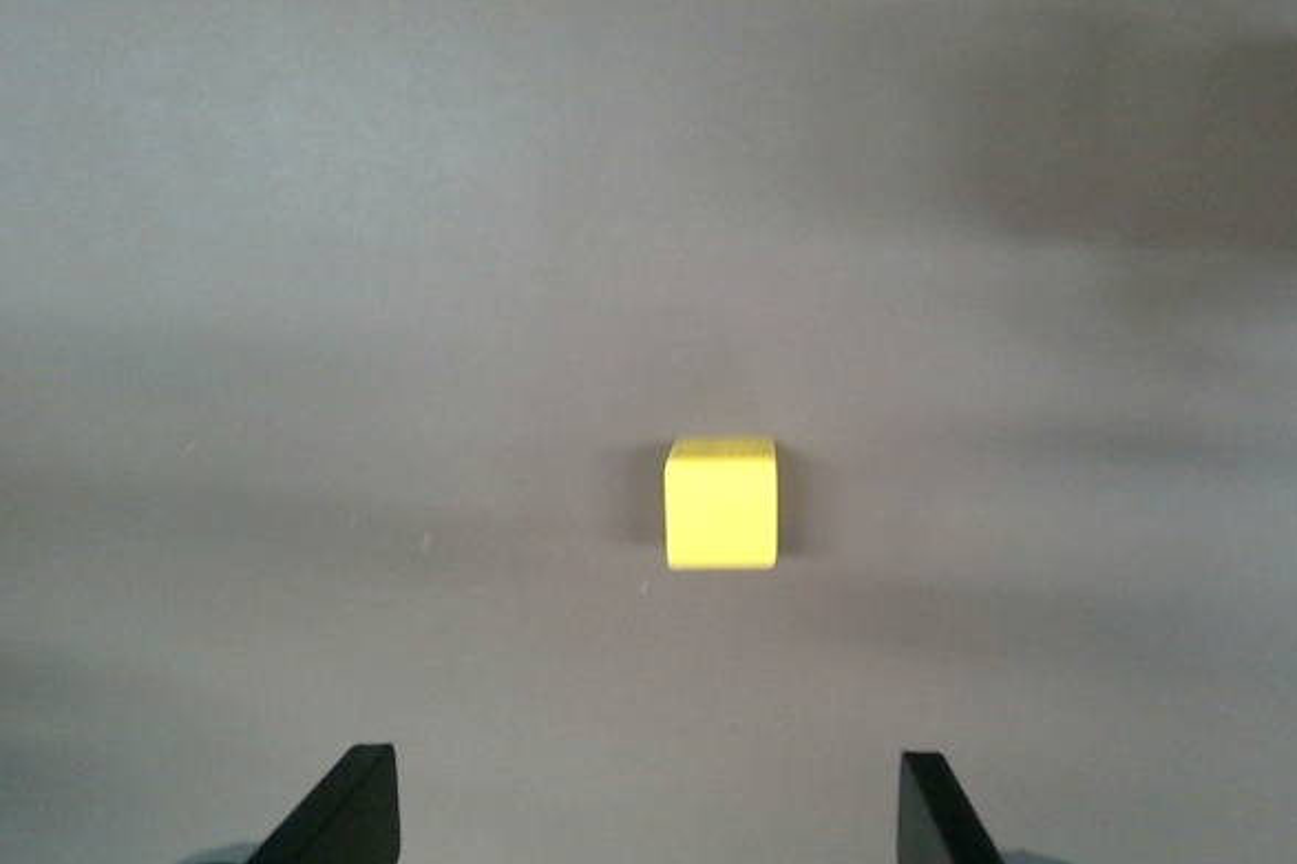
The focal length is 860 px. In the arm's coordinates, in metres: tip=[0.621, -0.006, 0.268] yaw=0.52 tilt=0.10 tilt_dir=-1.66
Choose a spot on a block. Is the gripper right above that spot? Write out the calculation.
Block: at (723, 502)
Spot straight below the gripper: (710, 498)
Offset right in the image ≈ 0.006 m
Offset up in the image ≈ -0.001 m
Image right, in the arm's axes = (cos(yaw), sin(yaw)) = (cos(0.52), sin(0.52)) = (0.868, 0.497)
Image up, in the arm's axes = (-sin(yaw), cos(yaw)) = (-0.497, 0.868)
Move = offset right · image right + offset up · image up = 0.006 · (0.868, 0.497) + (-0.001) · (-0.497, 0.868) = (0.006, 0.002) m
New position = tip + move = (0.621, -0.006) + (0.006, 0.002) = (0.627, -0.004) m
Length of the move = √(0.006² + 0.002²) = 0.006 m
Lined up (within 0.02 m)? 0.006 < 0.02, so yes
